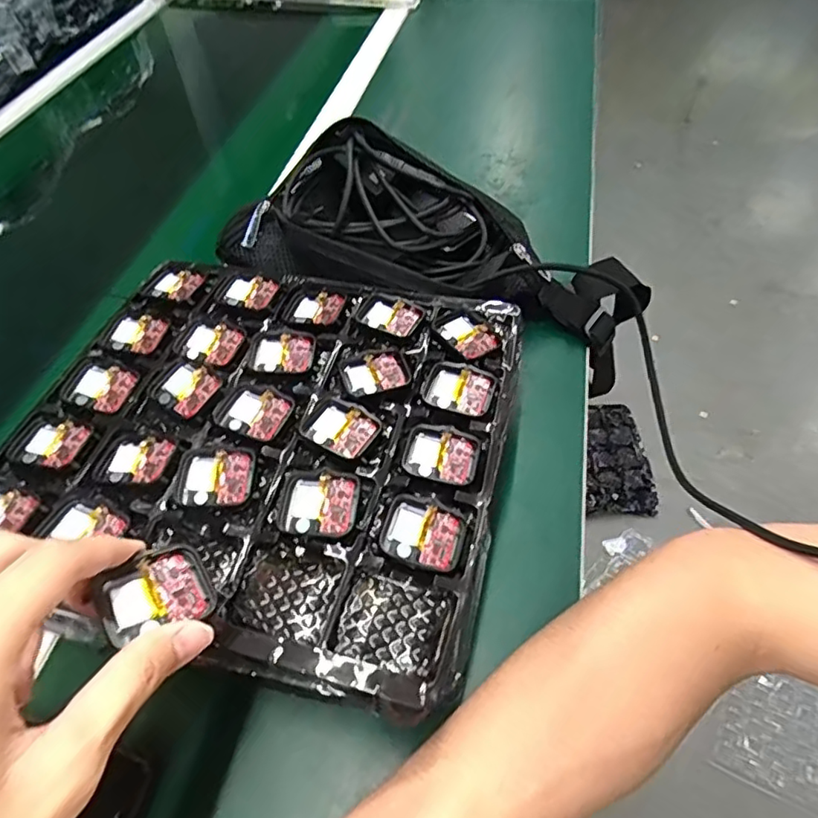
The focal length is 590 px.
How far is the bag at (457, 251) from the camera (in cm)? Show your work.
Endpoints: (220, 231), (614, 373)
Real span ≈ 35.1 cm
Span in the image = √((614 - 220)² + (373 - 231)²) = 419 px
Depth = focal length × real span / span in the image = 590 × 35.1 / 419 = 49.4 cm
